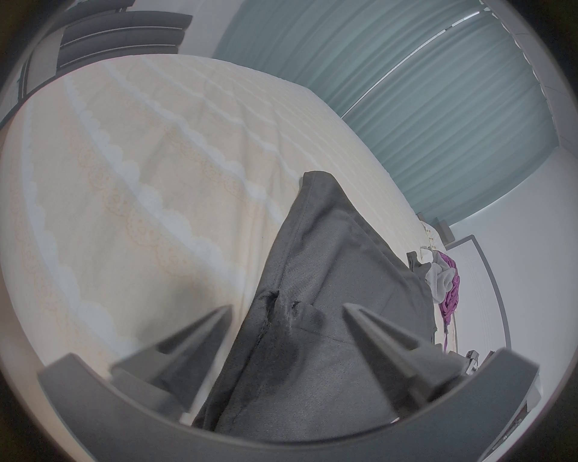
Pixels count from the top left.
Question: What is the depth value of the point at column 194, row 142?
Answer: About 12.6 centimeters.

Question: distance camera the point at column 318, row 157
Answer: About 28.1 centimeters.

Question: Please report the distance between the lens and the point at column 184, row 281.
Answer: About 8.3 centimeters.

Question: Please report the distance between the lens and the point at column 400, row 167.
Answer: About 123.1 centimeters.

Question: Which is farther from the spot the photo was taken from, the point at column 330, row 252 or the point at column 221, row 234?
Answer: The point at column 330, row 252.

